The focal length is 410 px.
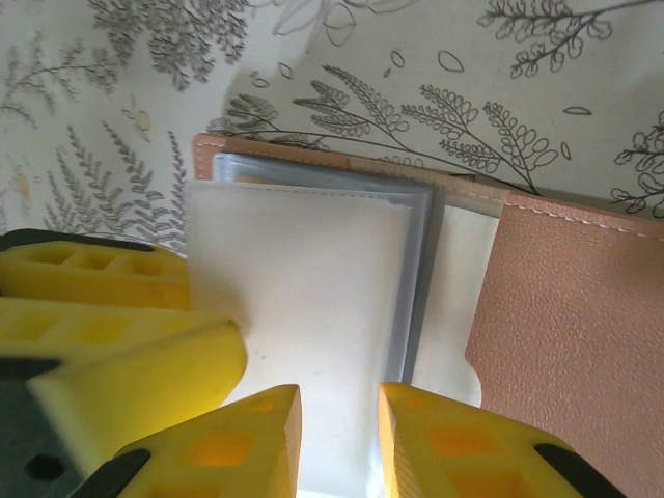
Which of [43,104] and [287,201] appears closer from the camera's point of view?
[287,201]

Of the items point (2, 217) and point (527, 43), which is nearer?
point (527, 43)

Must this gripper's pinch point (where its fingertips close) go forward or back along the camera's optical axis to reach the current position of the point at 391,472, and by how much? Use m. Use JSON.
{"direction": "back", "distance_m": 0.017}

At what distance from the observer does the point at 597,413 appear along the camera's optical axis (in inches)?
3.38

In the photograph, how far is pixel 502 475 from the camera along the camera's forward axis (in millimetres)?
58

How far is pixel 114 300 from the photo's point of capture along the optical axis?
0.103 metres

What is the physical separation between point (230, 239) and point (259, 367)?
0.037 meters

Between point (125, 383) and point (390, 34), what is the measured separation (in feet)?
0.314

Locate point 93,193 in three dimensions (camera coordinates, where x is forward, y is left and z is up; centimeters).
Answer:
(19.0, 11.4, 2.6)

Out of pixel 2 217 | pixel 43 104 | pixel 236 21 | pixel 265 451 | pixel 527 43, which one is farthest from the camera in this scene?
pixel 2 217

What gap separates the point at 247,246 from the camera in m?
0.100

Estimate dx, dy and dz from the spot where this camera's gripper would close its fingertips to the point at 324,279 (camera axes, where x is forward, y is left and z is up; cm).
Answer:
(0.6, 0.4, 2.8)

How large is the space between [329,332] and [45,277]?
0.072 m

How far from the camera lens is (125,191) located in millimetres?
176

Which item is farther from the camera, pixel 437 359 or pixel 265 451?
pixel 437 359

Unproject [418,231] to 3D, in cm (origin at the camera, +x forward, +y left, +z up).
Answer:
(9.6, -2.0, 0.4)

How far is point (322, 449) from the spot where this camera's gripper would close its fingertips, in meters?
0.035

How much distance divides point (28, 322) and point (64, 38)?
0.479 feet

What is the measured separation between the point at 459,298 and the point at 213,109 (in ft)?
0.326

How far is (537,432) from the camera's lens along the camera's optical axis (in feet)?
0.217

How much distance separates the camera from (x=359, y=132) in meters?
0.109

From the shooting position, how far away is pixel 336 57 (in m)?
0.107

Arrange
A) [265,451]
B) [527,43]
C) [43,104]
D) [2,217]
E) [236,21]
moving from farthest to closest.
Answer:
[2,217] > [43,104] > [236,21] > [527,43] > [265,451]

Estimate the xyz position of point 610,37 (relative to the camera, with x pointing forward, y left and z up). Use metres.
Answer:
(0.077, -0.053, 0.040)

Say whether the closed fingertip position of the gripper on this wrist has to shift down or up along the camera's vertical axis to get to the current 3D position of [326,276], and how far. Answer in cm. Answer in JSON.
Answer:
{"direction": "up", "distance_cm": 2.9}

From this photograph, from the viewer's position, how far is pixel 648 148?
78mm

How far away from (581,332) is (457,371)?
1.21 inches
